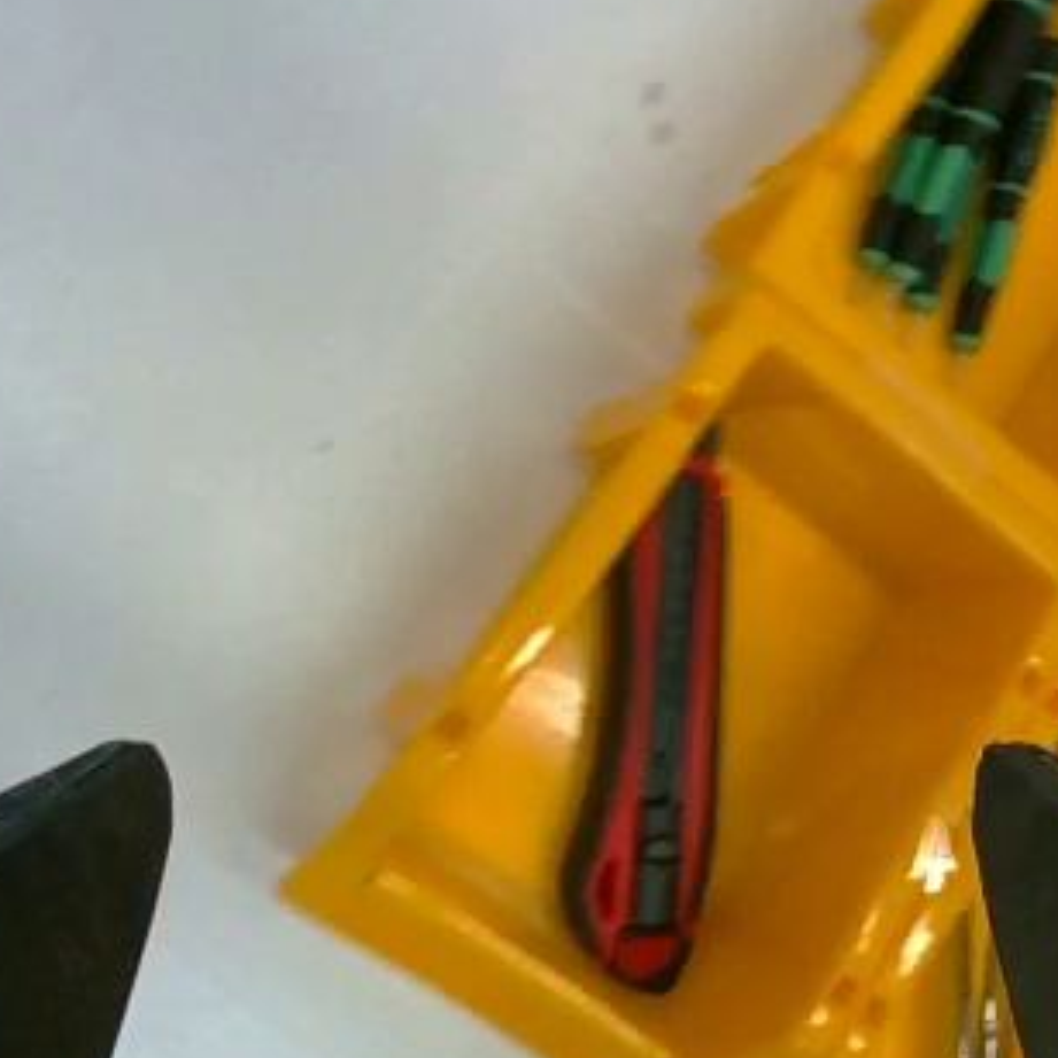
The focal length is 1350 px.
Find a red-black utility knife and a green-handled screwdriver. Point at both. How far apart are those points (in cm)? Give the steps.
Red-black utility knife: at (635, 866), depth ≈ 35.3 cm
Green-handled screwdriver: at (1028, 125), depth ≈ 39.3 cm
Gap across the image ≈ 24.0 cm
Depth gap = 39.3 − 35.3 = 4.0 cm
Distance = √(gap across the image² + depth gap²) = √(24.0² + 4.0²) = 24.3 cm
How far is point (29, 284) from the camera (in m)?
0.325
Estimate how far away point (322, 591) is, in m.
0.348
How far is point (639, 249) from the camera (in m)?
0.376
